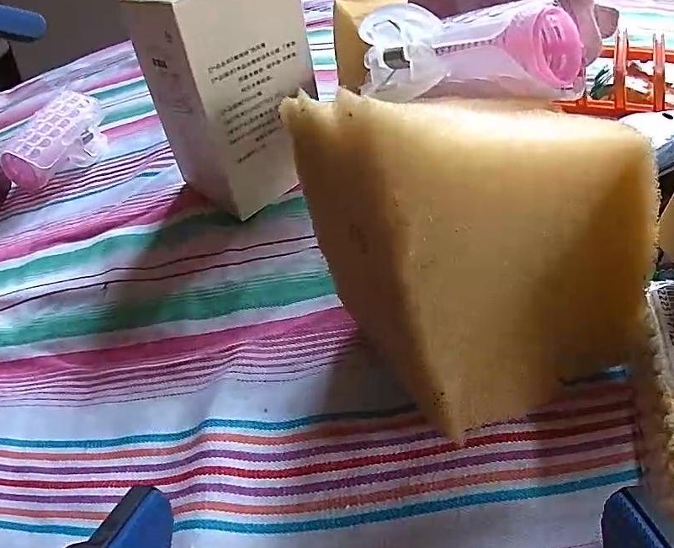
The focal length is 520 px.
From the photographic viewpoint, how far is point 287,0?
0.537 ft

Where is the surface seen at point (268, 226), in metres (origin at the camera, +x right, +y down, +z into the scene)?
(-0.027, -0.019, 0.201)

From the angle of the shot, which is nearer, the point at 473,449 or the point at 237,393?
the point at 473,449

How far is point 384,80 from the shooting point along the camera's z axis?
0.137m

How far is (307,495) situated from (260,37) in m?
0.146

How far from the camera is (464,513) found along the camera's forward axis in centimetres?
11.4

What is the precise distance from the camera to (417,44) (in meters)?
0.136

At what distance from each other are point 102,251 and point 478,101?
170 mm

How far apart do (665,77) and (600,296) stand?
0.138 metres

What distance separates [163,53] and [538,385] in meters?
0.160

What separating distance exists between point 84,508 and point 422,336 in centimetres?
11.5

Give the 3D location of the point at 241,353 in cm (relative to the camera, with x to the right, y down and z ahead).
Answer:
(-3.1, 2.5, 16.2)

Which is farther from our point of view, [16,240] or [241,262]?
[16,240]

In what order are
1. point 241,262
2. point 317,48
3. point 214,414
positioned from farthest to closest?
point 317,48, point 241,262, point 214,414

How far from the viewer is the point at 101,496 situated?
5.33 inches

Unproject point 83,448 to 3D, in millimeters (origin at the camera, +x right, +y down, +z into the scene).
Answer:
(-85, 54, 149)

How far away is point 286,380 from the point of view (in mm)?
151

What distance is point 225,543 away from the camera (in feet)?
0.392

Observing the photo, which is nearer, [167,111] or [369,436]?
[369,436]

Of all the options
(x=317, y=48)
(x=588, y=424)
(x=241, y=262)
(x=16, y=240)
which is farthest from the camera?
(x=317, y=48)

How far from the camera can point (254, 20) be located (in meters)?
0.161

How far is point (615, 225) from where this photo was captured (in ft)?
0.353

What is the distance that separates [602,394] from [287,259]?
0.378ft
